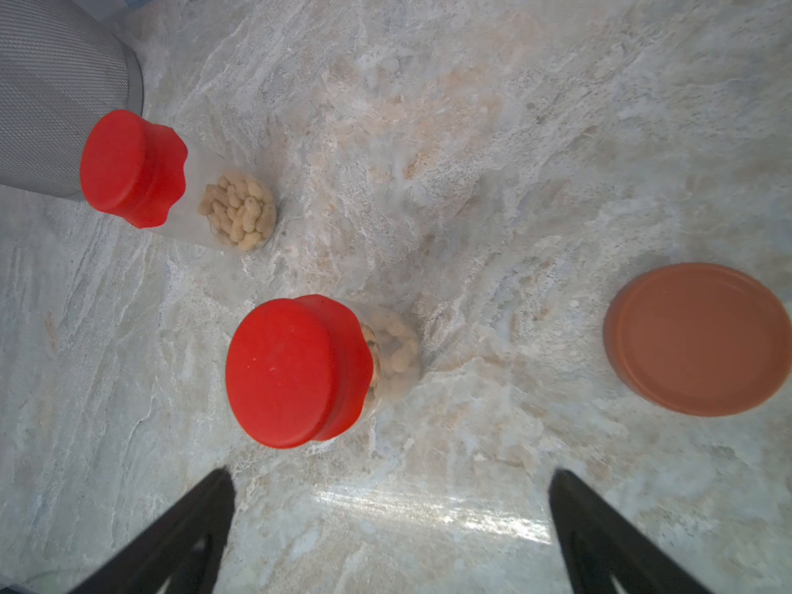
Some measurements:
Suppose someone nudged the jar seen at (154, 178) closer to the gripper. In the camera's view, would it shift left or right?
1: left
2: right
2
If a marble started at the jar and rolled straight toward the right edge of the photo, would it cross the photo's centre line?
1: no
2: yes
2
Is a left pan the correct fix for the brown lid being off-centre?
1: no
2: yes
1
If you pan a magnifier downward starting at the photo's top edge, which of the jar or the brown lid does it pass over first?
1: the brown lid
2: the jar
2
